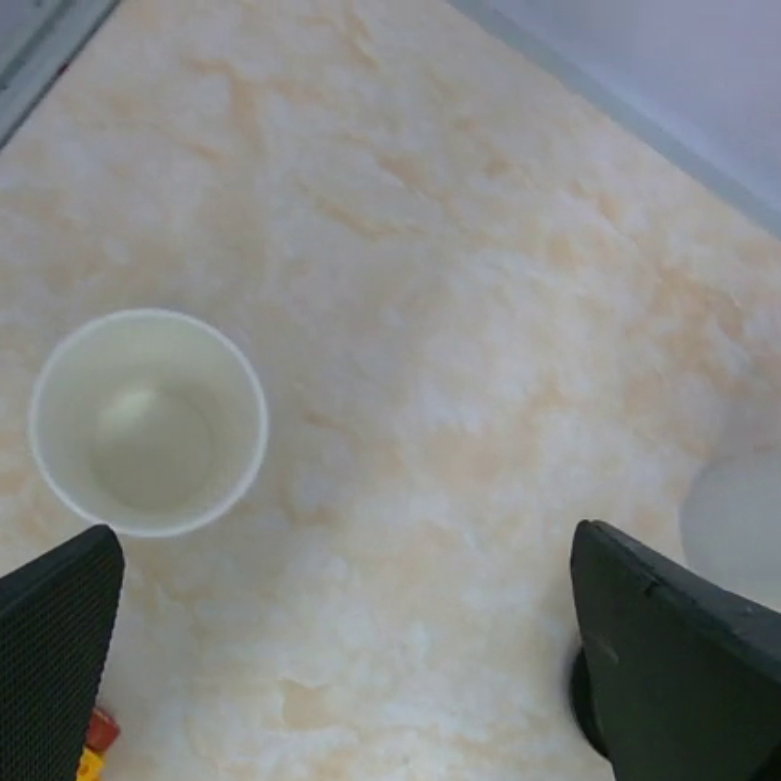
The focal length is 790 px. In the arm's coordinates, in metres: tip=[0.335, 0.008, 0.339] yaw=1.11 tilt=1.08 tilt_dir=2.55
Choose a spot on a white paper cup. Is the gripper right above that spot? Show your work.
White paper cup: pixel (147, 430)
Where the gripper would land: (206, 578)
Error right in the picture ≈ -0.037 m
Error up in the picture ≈ 0.083 m
Picture right, in the arm's axes = (cos(yaw), sin(yaw)) = (cos(1.11), sin(1.11)) = (0.445, 0.896)
Picture up, in the arm's axes = (-sin(yaw), cos(yaw)) = (-0.896, 0.445)
Move = error right × picture right + error up × picture up = -0.037 × (0.445, 0.896) + 0.083 × (-0.896, 0.445) = (-0.091, 0.004) m
Goal = tip + move = (0.335, 0.008) + (-0.091, 0.004) = (0.244, 0.012) m
Distance to move = √((-0.091)² + 0.004²) = 0.091 m
Lined up (within 0.02 m)? 0.091 ≥ 0.02, so no
